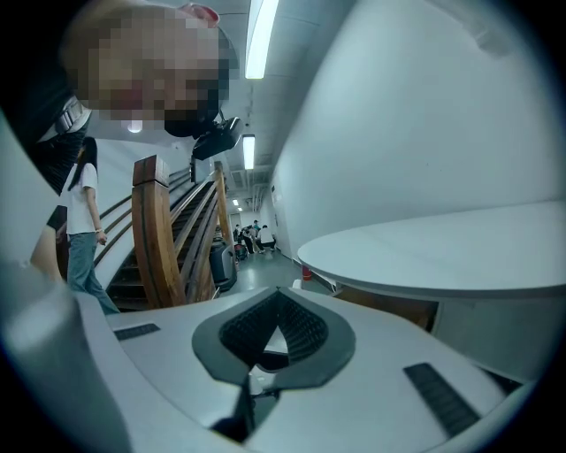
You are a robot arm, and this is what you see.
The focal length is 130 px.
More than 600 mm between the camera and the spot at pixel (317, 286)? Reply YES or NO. YES
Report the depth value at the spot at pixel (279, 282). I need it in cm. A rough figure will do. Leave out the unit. 193
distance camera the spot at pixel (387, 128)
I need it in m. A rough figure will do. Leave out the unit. 0.51
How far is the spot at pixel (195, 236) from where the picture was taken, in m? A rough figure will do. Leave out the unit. 1.13
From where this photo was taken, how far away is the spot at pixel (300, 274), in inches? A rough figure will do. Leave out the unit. 83
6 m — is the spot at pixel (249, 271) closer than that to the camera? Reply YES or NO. YES
